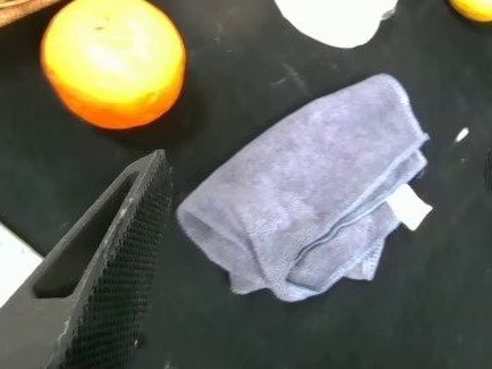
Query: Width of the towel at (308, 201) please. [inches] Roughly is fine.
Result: 5 in
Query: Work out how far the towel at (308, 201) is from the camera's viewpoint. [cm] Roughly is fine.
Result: 28 cm
